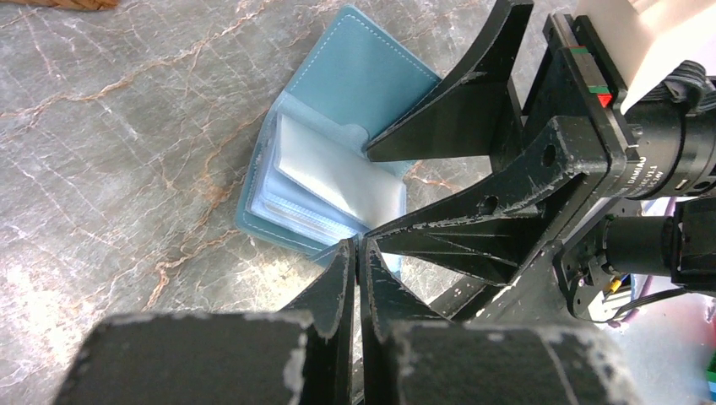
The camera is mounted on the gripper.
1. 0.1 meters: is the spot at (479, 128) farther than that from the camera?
yes
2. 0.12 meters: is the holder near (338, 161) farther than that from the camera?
yes
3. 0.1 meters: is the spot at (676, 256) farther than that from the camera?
yes
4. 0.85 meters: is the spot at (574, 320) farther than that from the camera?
no
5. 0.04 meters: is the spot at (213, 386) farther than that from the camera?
no
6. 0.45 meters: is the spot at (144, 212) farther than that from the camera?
no
